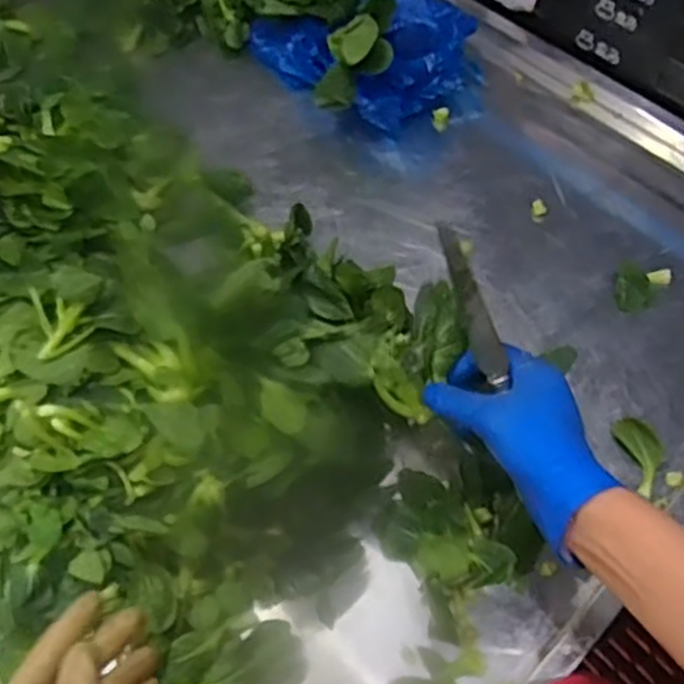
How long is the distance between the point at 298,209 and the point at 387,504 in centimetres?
27.6

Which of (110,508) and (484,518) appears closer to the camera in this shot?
(110,508)

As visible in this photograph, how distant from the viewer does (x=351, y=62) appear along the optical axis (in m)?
0.71

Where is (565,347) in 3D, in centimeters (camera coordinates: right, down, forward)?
(19.2, 0.4, 66.4)

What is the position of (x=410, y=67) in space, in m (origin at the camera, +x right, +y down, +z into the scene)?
(0.064, -0.260, 0.731)

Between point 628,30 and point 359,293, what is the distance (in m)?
0.37

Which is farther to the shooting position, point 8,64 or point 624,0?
point 8,64

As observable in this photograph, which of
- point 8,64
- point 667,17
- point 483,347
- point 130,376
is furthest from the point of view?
point 8,64

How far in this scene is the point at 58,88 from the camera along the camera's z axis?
0.77 metres

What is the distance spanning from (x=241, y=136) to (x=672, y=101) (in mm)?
424

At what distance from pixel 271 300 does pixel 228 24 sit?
420 millimetres

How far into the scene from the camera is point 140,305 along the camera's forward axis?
58.2 cm

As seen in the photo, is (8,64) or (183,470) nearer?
(183,470)

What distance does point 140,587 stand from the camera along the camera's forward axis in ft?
1.78

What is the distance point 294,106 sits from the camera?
0.80m

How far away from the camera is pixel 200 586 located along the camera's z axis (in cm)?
56.9

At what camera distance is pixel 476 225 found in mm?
718

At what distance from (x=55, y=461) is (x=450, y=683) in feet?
1.02

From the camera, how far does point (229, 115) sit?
0.78 m

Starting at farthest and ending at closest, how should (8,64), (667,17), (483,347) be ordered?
(8,64), (667,17), (483,347)

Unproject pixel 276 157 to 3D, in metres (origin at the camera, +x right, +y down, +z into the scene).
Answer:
(-0.065, -0.182, 0.765)

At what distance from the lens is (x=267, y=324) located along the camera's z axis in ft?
1.81

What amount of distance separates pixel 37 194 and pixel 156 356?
18.3cm
